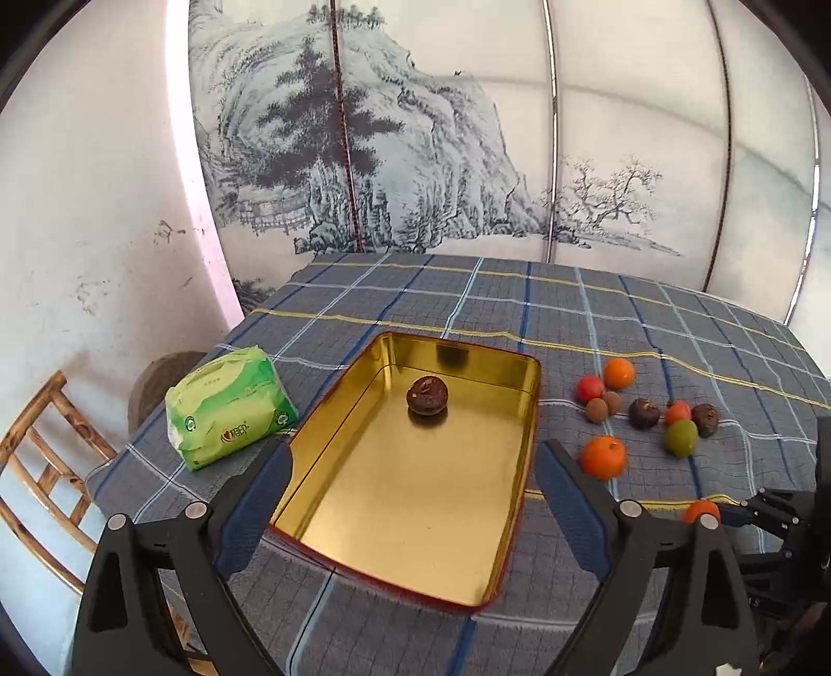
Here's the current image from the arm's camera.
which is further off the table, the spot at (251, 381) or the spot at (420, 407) the spot at (251, 381)
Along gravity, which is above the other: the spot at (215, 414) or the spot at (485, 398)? the spot at (215, 414)
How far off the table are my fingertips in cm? roughly 13.3 centimetres
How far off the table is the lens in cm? roughly 23.9 centimetres
